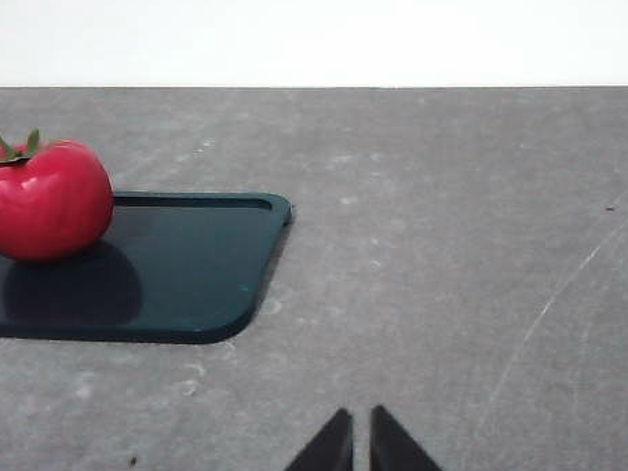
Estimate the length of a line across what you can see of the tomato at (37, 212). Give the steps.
Actual size ≈ 8.3 cm
Edges: (37, 130), (37, 260)
Apparent size = 260 - 130 = 130 px
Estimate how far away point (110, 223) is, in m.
0.434
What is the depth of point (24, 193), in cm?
35.3
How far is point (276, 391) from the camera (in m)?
0.295
